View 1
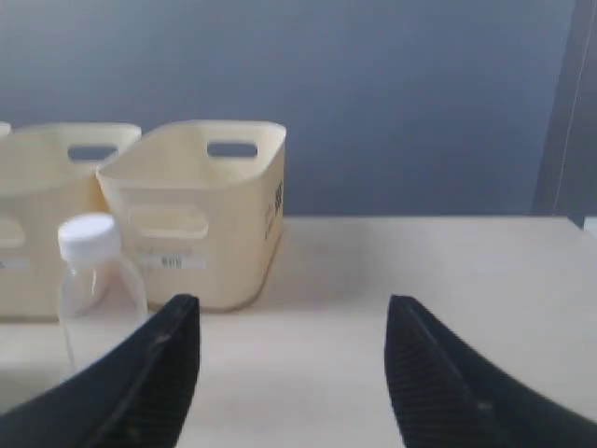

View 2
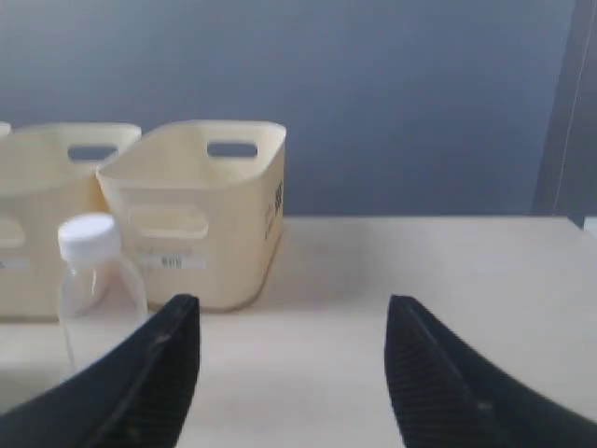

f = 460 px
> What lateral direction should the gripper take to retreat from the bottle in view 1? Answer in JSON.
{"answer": "right"}
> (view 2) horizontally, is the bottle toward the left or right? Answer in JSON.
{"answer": "left"}
